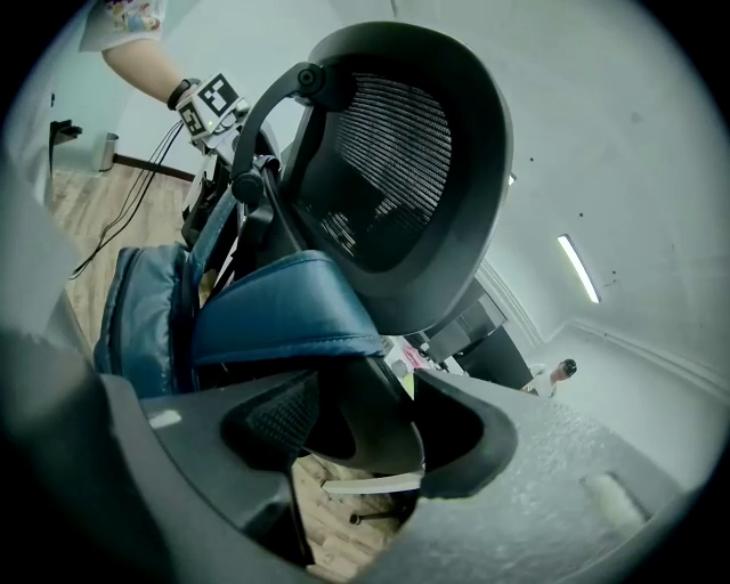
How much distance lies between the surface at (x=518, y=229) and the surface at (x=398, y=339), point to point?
about 3.49 m
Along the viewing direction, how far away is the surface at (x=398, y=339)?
about 0.77 m
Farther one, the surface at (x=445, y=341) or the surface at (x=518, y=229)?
the surface at (x=518, y=229)
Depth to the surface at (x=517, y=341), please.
about 2.85 m
